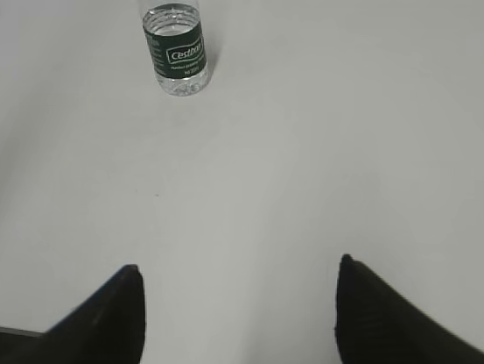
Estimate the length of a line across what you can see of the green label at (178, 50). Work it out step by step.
True span ~ 5.4 cm
Endpoints: (152, 55), (203, 47)
Apparent span = sqrt((203 - 152)**2 + (55 - 47)**2) = 52 px
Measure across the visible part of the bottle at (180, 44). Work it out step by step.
True span ~ 5.7 cm
Endpoints: (149, 50), (203, 41)
Apparent span = sqrt((203 - 149)**2 + (50 - 41)**2) = 55 px
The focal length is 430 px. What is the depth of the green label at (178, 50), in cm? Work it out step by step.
Distance from the camera = focal length * true span / apparent span = 430 * 5.4 / 52 = 44.7 cm
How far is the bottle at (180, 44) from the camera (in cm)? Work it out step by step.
Distance from the camera = focal length * true span / apparent span = 430 * 5.7 / 55 = 44.6 cm
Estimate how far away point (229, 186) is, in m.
0.40
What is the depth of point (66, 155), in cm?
43.6
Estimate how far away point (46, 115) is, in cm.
47.3
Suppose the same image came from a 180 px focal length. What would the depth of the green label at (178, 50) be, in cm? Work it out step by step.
Distance from the camera = focal length * true span / apparent span = 180 * 5.4 / 52 = 18.7 cm
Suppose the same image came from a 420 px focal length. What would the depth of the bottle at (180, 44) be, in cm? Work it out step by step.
Distance from the camera = focal length * true span / apparent span = 420 * 5.7 / 55 = 43.5 cm
